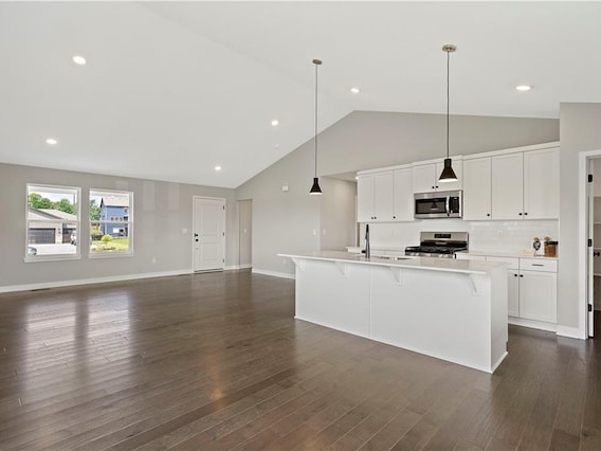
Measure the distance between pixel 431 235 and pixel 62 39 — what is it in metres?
5.66

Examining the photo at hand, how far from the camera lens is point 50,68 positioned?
4.07 m

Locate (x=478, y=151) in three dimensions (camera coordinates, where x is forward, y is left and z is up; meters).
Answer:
(5.07, -2.75, 1.13)

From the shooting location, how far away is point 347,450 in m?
1.85

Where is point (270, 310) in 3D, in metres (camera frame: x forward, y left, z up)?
(4.99, 0.45, -1.28)

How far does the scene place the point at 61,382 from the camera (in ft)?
8.86

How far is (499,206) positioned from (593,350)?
2.02m

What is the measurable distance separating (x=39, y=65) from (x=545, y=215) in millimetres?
6498

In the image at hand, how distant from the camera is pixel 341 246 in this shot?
7985mm

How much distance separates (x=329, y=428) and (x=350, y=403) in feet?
1.09

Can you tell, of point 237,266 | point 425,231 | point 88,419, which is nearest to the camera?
point 88,419

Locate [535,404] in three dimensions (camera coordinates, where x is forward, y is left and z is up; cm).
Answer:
(231, -165, -126)

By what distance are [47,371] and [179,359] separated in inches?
42.6

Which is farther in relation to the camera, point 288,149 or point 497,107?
point 288,149

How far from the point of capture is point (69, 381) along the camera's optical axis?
2724 mm

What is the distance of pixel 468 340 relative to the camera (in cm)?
298

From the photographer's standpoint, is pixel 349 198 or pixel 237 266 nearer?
pixel 349 198

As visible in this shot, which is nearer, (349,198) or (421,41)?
(421,41)

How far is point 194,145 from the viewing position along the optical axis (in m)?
6.88

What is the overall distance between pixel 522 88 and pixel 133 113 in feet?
17.7

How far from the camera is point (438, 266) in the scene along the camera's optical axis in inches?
124

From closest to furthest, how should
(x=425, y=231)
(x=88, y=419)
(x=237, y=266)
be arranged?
(x=88, y=419)
(x=425, y=231)
(x=237, y=266)

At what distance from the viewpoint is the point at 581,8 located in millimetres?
1980
